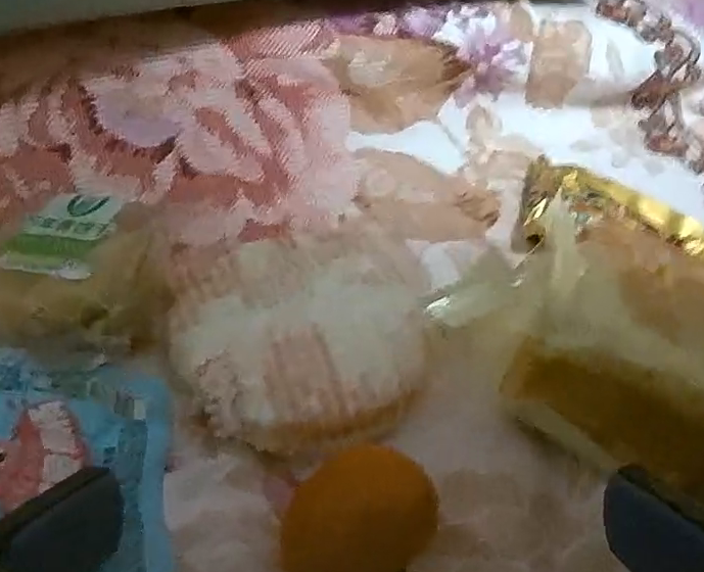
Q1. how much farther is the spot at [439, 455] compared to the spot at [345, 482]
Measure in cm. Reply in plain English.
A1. 3.8 cm more distance.

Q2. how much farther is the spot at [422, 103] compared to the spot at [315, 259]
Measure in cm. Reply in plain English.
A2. 8.1 cm more distance.

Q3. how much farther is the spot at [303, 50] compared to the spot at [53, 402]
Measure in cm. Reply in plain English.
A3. 9.8 cm more distance.

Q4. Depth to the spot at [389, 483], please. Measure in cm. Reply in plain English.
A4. Roughly 16.5 cm from the viewpoint.

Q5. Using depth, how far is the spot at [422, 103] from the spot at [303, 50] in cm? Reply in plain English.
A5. approx 5.9 cm

